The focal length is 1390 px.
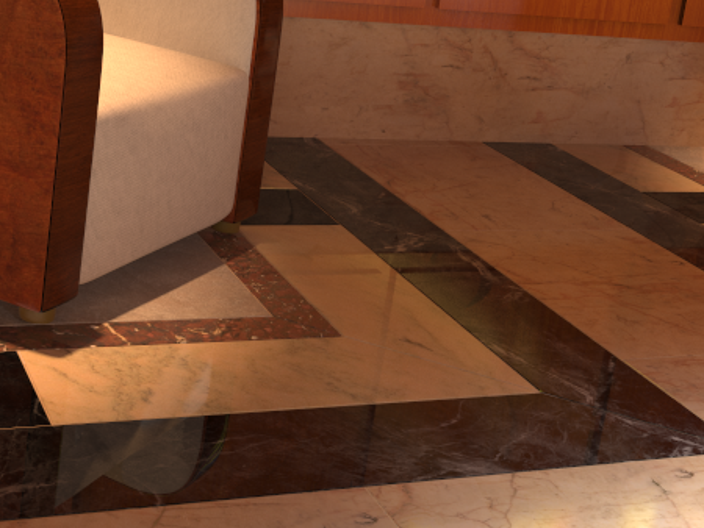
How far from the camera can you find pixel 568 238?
10.2ft

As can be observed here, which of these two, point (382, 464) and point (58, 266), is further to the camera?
point (58, 266)

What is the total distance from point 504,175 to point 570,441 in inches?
58.1

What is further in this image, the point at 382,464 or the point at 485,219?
the point at 485,219

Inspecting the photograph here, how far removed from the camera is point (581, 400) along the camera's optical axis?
2.29 m

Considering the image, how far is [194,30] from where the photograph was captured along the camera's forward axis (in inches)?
104

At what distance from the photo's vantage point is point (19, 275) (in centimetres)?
218

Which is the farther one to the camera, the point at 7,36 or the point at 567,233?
the point at 567,233

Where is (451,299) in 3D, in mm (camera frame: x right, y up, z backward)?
(187, -64, -2645)

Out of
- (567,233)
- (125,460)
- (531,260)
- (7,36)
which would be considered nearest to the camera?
(125,460)

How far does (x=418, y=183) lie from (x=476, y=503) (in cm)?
152

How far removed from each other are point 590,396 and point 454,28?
161 cm

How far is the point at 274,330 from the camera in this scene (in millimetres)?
2381

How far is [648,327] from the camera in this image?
2.66m

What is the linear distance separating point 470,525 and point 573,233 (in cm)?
139

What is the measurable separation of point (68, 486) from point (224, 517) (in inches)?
8.0

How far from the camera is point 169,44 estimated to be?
106 inches

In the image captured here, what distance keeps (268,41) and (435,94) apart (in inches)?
45.0

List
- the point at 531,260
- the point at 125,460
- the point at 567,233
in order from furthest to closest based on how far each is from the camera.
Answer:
the point at 567,233, the point at 531,260, the point at 125,460

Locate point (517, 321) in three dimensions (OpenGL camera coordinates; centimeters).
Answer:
(30, -10, -259)

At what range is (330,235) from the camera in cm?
290

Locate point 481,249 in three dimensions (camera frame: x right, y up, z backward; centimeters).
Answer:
(27, 3, -295)

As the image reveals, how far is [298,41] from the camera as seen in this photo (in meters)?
3.50
